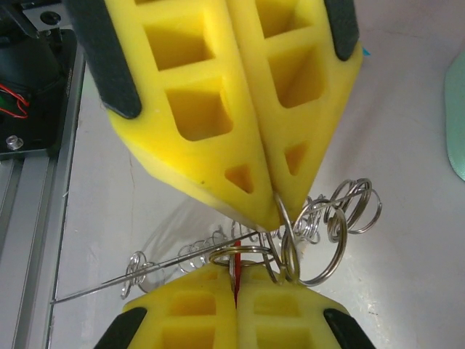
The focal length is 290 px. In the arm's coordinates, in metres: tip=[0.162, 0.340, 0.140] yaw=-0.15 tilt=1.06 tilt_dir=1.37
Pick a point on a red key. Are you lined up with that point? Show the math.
Red key: at (237, 270)
Going straight down, the gripper lands at: (235, 276)
Gap right in the picture ≈ -0.001 m
Gap up in the picture ≈ -0.002 m
Picture right, in the arm's axes = (cos(yaw), sin(yaw)) = (cos(-0.15), sin(-0.15)) = (0.989, -0.149)
Picture up, in the arm's axes = (-sin(yaw), cos(yaw)) = (0.149, 0.989)
Move = gap right · picture right + gap up · picture up = -0.001 · (0.989, -0.149) + (-0.002) · (0.149, 0.989) = (-0.001, -0.002) m
New position = tip + move = (0.162, 0.340) + (-0.001, -0.002) = (0.161, 0.338) m
Length of the move = √((-0.001)² + (-0.002)²) = 0.002 m
Lined up (within 0.02 m)? 0.002 < 0.02, so yes
